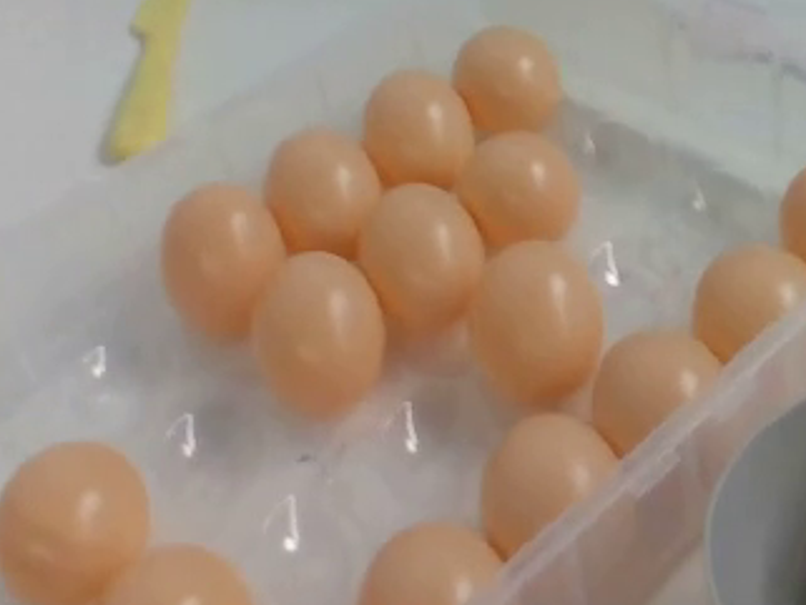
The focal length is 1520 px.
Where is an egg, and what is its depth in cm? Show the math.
Pixel: (71, 520)
Edges: (16, 474), (118, 571)
Size in pixels = sqrt((118 - 16)^2 + (571 - 474)^2) = 141 px
Real size ≈ 4.2 cm
Depth = focal length * real size / size in pixels = 1520 * 4.2 / 141 = 45.3 cm
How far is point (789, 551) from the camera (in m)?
0.411
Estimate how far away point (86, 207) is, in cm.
54.2
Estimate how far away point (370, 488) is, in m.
0.454
